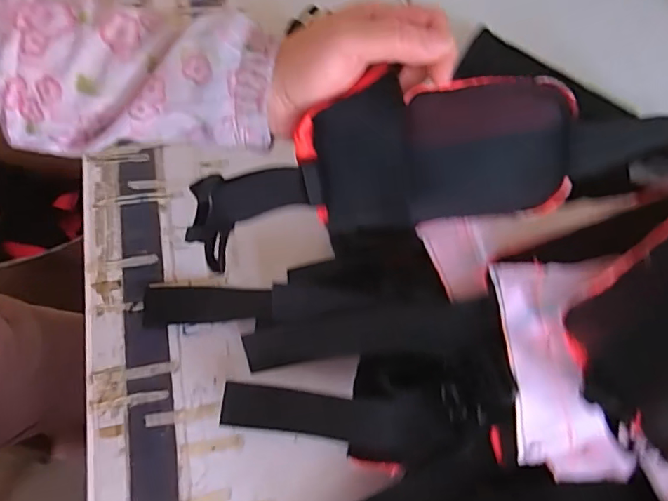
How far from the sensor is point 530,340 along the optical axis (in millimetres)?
380

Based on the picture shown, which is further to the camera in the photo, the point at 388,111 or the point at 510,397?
the point at 510,397

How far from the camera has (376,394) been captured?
40.6 cm

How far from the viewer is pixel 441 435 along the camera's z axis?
0.403 meters

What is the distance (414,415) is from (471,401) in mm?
46

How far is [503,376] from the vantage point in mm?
372

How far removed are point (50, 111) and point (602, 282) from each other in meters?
0.381

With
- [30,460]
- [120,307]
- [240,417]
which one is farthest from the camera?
[30,460]

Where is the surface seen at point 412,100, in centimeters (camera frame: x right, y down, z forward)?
(4.5, -8.5, 29.8)

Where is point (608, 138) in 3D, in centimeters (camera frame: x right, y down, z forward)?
(16.5, -6.7, 31.9)

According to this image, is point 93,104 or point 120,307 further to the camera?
point 120,307

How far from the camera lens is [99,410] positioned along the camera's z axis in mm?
443

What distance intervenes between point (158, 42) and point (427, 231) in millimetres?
248

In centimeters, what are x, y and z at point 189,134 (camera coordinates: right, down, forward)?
(-9.2, -7.3, 32.5)

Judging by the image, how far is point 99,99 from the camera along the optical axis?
309mm

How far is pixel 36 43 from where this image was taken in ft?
0.962

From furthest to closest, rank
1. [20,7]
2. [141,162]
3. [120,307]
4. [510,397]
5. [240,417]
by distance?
[141,162] → [120,307] → [240,417] → [510,397] → [20,7]

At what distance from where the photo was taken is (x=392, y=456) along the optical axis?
15.95 inches

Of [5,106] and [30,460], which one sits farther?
[30,460]

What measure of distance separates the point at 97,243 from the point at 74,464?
0.846 m

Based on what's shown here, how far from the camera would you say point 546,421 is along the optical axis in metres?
0.372

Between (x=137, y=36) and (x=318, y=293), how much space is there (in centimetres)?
24.4

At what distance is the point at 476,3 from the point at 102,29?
0.834 metres
